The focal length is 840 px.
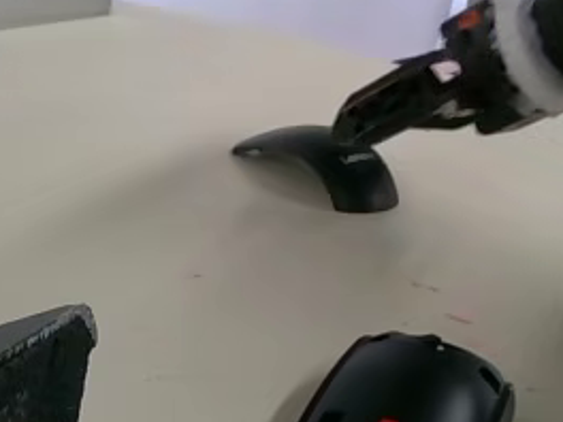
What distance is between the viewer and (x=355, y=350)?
0.278m

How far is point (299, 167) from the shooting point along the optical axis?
501 mm

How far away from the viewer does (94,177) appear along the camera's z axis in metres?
0.446

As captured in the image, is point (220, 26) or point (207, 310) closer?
point (207, 310)

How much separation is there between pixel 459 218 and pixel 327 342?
167 mm

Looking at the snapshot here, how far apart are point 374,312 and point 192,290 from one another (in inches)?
3.00

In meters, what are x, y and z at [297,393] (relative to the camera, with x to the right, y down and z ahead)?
(0.006, 0.064, 0.290)

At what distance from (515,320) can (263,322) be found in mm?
112

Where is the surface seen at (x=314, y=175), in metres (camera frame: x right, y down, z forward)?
(0.018, -0.019, 0.462)

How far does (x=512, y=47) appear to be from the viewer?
0.367m

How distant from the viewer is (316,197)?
0.462m

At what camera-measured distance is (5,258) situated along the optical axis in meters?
0.351

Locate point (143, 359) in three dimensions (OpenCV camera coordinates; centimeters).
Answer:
(-4.9, 5.3, 29.7)

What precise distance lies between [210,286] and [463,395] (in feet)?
0.432

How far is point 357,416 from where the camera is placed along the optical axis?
9.61 inches

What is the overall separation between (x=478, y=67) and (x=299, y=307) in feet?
0.460

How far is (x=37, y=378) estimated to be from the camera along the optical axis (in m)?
0.083

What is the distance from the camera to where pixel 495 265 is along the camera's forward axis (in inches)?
16.21

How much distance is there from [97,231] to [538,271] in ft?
0.701
